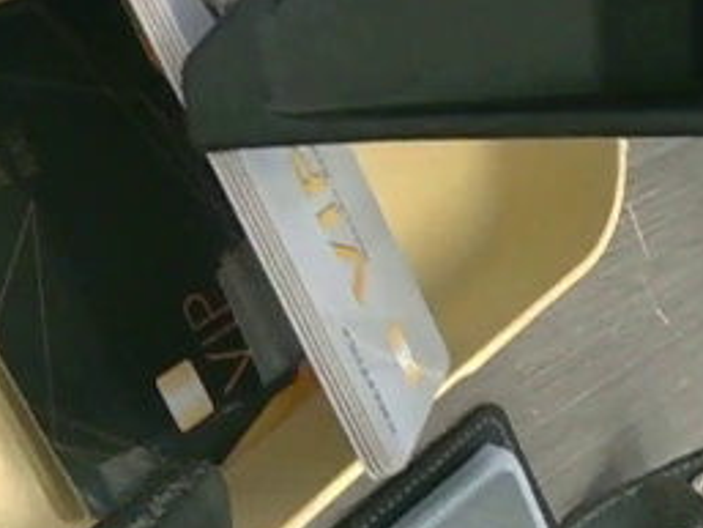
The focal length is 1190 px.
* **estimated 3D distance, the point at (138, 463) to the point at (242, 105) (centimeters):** 8
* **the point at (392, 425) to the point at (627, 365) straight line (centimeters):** 17
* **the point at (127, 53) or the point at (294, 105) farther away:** point at (127, 53)
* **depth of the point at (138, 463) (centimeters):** 21
